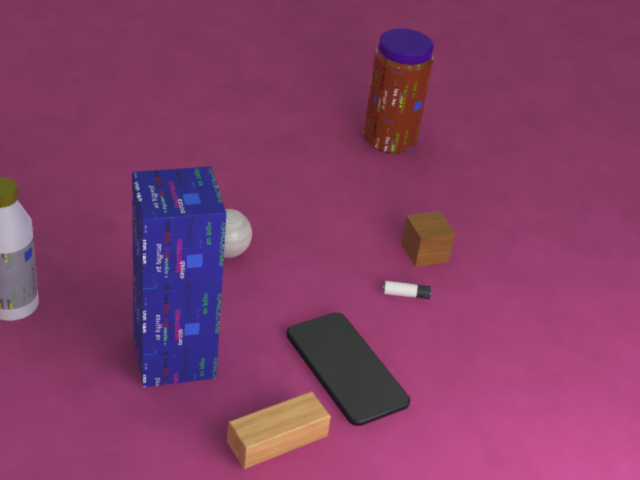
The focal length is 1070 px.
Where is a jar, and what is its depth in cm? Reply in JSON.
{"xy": [398, 90], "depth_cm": 130.4}
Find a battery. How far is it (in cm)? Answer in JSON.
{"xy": [407, 290], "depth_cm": 115.0}
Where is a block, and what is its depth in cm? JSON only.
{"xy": [278, 429], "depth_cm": 95.8}
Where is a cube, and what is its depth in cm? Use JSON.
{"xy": [427, 238], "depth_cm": 117.7}
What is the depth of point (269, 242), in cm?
120.7
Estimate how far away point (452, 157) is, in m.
1.378
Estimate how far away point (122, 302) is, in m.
1.106
